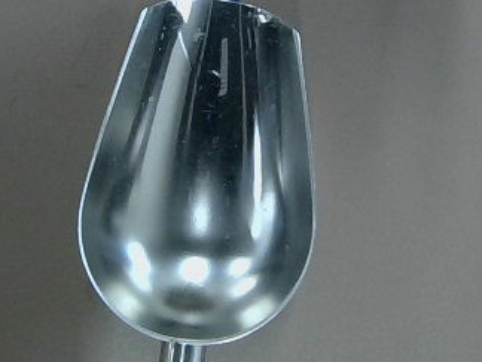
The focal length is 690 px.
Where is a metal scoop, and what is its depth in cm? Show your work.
Location: (200, 203)
Opposite edges: (78, 230), (314, 230)
Size in pixels = 314 - 78 = 236 px
Physical size ≈ 10.4 cm
Depth = focal length · physical size / size in pixels = 690 · 10.4 / 236 = 30.4 cm
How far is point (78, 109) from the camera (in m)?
0.320
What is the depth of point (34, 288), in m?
0.322
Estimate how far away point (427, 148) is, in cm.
32.6
